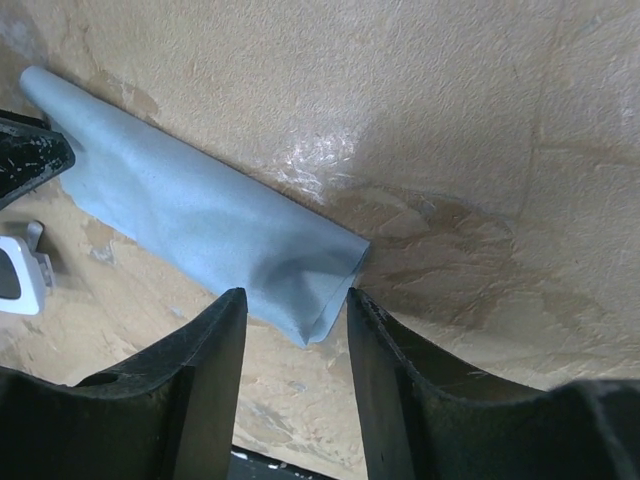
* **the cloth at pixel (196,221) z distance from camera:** 155 mm
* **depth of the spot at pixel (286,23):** 113 mm
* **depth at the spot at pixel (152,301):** 217 mm
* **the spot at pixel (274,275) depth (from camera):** 156 mm
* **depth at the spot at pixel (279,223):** 144 mm
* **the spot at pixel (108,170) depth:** 163 mm
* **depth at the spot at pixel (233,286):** 166 mm
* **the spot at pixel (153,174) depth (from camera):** 150 mm
